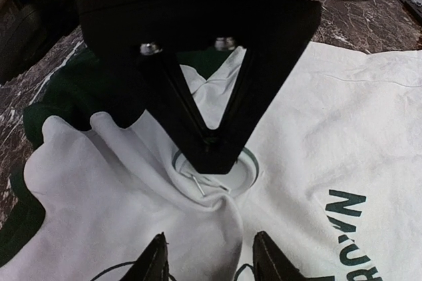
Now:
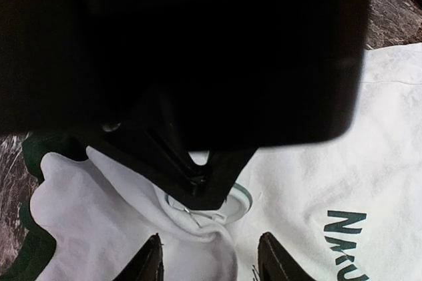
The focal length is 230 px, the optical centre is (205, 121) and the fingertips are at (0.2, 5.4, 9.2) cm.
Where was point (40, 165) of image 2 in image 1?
[41, 127]
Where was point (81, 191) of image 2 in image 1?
[81, 153]
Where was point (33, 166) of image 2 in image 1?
[32, 130]
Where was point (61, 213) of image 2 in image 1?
[57, 177]
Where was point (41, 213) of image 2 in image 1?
[35, 178]
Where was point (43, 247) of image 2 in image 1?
[30, 218]
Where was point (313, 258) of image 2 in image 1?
[315, 237]
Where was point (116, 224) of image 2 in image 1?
[115, 192]
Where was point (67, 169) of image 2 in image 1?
[70, 132]
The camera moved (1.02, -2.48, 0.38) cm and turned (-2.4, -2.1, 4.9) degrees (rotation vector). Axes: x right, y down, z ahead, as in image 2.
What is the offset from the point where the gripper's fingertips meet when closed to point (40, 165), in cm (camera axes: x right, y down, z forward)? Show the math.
Same point in image 1: (41, 127)
Lens distortion: too large to triangulate
Depth by eye ≈ 15.0 cm
Right of the camera ≈ -13.4 cm
Down from the camera ≈ 3.6 cm
Offset = (right, down, depth) - fingertips = (-13.4, 3.6, 15.0) - (0.2, 5.4, 9.2) = (-13.6, -1.8, 5.8) cm
Between the fingers? no
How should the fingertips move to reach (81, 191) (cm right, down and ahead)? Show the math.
Same point in image 1: (81, 153)
Lens distortion: too large to triangulate
Depth by eye ≈ 15.2 cm
Right of the camera ≈ -9.5 cm
Down from the camera ≈ 5.3 cm
Offset = (right, down, depth) - fingertips = (-9.5, 5.3, 15.2) - (0.2, 5.4, 9.2) = (-9.7, -0.1, 6.0) cm
Between the fingers? no
